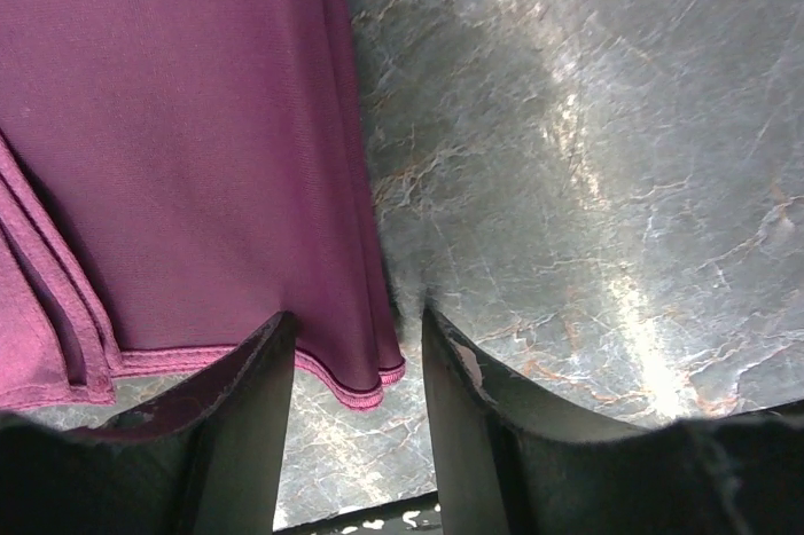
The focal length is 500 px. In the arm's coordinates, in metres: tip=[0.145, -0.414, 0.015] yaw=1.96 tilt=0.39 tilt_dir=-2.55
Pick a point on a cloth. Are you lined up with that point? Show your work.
Cloth: at (119, 194)
Spot straight below the gripper: (355, 323)
Error right in the picture ≈ -0.062 m
Error up in the picture ≈ 0.041 m
Picture right, in the arm's axes = (cos(yaw), sin(yaw)) = (cos(1.96), sin(1.96)) = (-0.379, 0.925)
Picture up, in the arm's axes = (-sin(yaw), cos(yaw)) = (-0.925, -0.379)
Move = error right × picture right + error up × picture up = -0.062 × (-0.379, 0.925) + 0.041 × (-0.925, -0.379) = (-0.014, -0.073) m
New position = tip + move = (0.145, -0.414) + (-0.014, -0.073) = (0.131, -0.487) m
Distance to move = √((-0.014)² + (-0.073)²) = 0.074 m
Lined up (within 0.02 m)? 0.074 ≥ 0.02, so no
